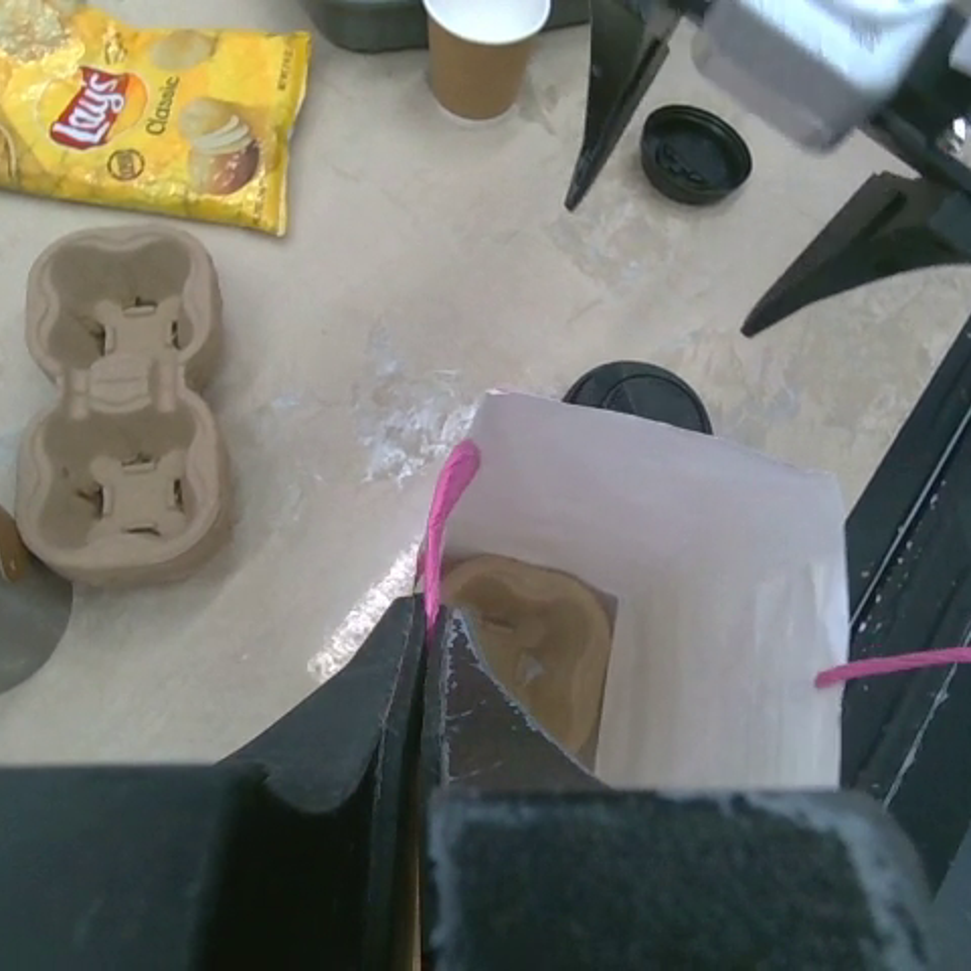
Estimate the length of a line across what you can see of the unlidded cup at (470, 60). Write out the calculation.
True size ≈ 7.1 cm
Edge pixels: (429, 60), (526, 60)
Size in the image = 526 − 429 = 97 px
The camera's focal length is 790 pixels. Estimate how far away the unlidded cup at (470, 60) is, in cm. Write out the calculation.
Distance from the camera = focal length × true size ÷ size in the image = 790 × 7.1 ÷ 97 = 57.8 cm
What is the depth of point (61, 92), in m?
0.559
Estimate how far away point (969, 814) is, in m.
0.475
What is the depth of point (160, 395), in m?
0.443
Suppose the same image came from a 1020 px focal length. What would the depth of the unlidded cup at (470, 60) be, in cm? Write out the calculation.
Distance from the camera = focal length × true size ÷ size in the image = 1020 × 7.1 ÷ 97 = 74.7 cm
